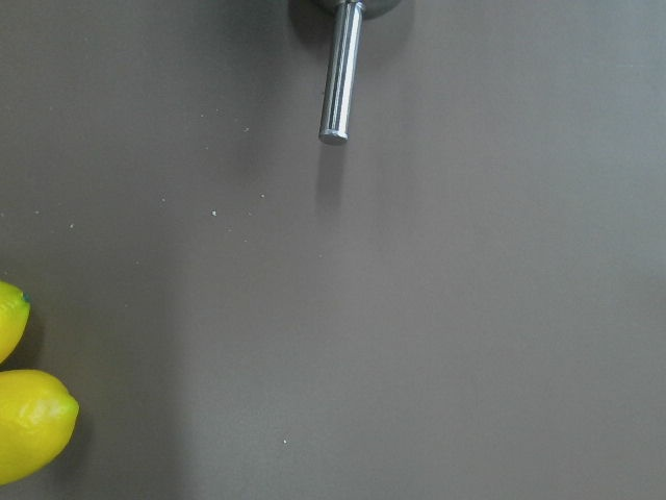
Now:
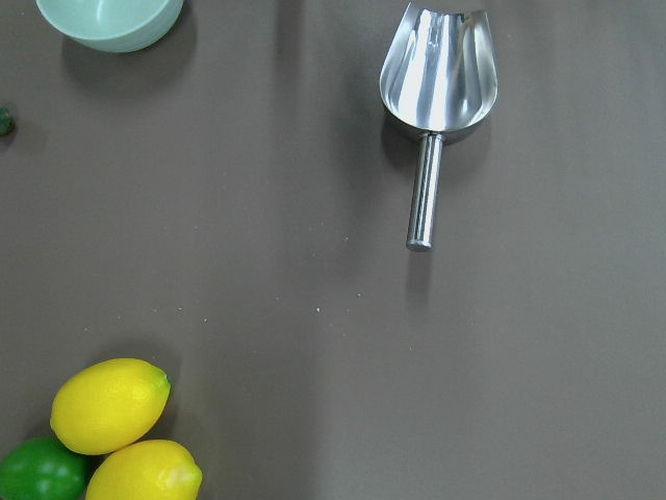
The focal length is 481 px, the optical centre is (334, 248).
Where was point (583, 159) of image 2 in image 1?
[509, 49]
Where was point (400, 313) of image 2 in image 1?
[309, 216]
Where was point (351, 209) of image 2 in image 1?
[252, 93]
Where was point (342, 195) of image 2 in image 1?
[241, 74]
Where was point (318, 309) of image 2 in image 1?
[214, 213]
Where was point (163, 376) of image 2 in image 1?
[19, 295]
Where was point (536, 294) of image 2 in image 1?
[453, 195]
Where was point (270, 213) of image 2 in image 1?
[149, 93]
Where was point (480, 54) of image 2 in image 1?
out of view
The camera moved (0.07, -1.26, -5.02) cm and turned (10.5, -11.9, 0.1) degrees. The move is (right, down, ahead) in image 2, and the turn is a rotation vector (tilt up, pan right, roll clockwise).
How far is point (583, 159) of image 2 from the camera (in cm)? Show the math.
Match in image 1: (509, 49)
Lens distortion: small
Corrected for the turn = (509, 49) rotated by (-10.5, 11.9, -0.1) degrees = (618, 131)
Disparity in x = 618 − 583 = 35 px
Pixels from centre = 618 − 334 = 284 px
Depth = (focal length × move right − pixels from centre × move ahead) ÷ disparity = (481 × 0.07 − 284 × (-5.02)) ÷ 35 = (33.67 − (-1425.68)) ÷ 35 = 1459.35 ÷ 35 = 41.7 cm
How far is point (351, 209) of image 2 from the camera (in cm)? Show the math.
Match in image 1: (252, 93)
Lens distortion: small
Corrected for the turn = (252, 93) rotated by (-10.5, 11.9, -0.1) degrees = (354, 188)
Disparity in y = 188 − 209 = -21 px
Pixels from centre = 188 − 248 = -60 px
Depth = (focal length × move down − pixels from centre × move ahead) ÷ disparity = (481 × (-1.26) − (-60) × (-5.02)) ÷ (-21) = (-606.06 − 301.2) ÷ (-21) = -907.26 ÷ (-21) = 43.2 cm
